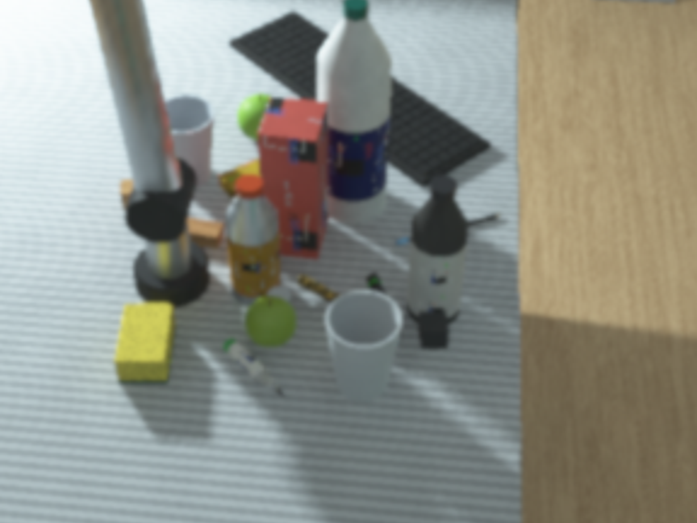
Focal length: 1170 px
Question: what depth is the cup at pixel (197, 141) at
Answer: about 1.50 metres

Question: Please verify whether the lens is less than 0.8 metres from the box at pixel (296, 173). Return a boolean.
Answer: false

Question: So how far away from us is the bottle at pixel (252, 240) in this picture?
Answer: about 1.34 metres

Question: In the actual world, the point at (395, 112) is how far from the point at (267, 233)?
Answer: about 0.40 metres

